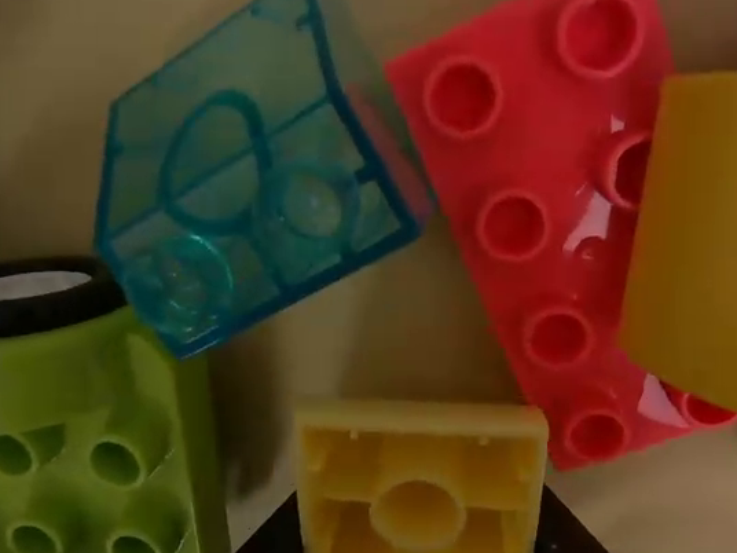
Which way the red block at <531, 103> moves to reach the arched yellow block at <736, 296>, left or right in the image: right.
Side of the translucent teal block at <259, 179> the gripper is on (as seen in the image): right
